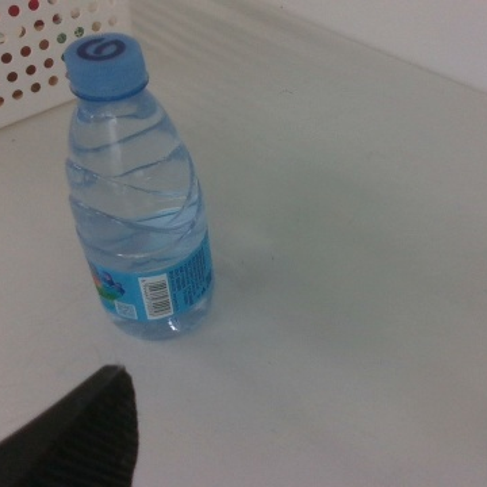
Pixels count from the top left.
Prompt: Relative to the hand, does the label at column 160, row 287 fall on the left or right?
Response: left

Prompt: Is the label at column 160, row 287 still farther away than 10 centimeters along the line the tool tip is pointing?
Response: yes

